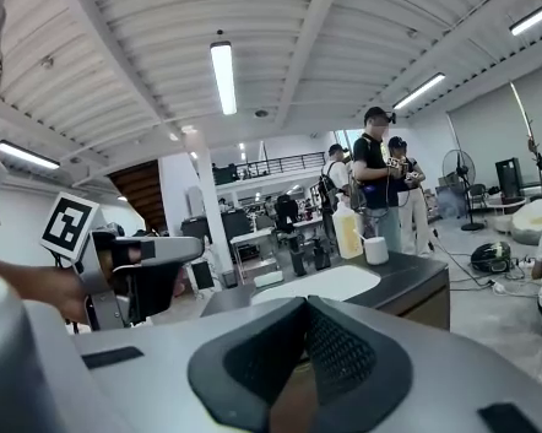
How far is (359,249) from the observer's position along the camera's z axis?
0.789 metres

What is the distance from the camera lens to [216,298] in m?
0.771

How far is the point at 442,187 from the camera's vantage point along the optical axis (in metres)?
3.059

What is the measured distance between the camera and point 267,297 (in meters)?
0.664

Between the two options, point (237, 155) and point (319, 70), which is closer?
point (319, 70)

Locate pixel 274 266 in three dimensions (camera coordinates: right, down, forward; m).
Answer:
(0.037, 0.869, 3.173)

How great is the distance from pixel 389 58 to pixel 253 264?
4021 millimetres

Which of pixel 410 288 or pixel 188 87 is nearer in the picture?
pixel 410 288

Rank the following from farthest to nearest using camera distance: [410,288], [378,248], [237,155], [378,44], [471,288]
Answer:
[237,155] → [378,44] → [471,288] → [378,248] → [410,288]

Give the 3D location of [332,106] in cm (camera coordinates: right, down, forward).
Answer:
(115.9, -222.3, 318.3)

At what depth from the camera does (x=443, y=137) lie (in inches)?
116.70

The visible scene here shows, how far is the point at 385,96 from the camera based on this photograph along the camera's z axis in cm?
261.5

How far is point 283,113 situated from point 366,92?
1.632 metres

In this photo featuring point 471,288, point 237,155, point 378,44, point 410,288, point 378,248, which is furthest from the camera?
point 237,155

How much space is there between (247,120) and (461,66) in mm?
4237

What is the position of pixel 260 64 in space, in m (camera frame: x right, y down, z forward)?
(-0.216, -1.882, 1.933)

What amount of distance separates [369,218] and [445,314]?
100.9 cm

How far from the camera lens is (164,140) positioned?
10.566 feet

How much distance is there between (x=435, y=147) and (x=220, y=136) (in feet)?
16.471

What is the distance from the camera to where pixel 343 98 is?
9.573ft

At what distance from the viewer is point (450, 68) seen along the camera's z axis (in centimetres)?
165.7

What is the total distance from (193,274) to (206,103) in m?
2.640

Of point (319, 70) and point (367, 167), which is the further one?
point (319, 70)
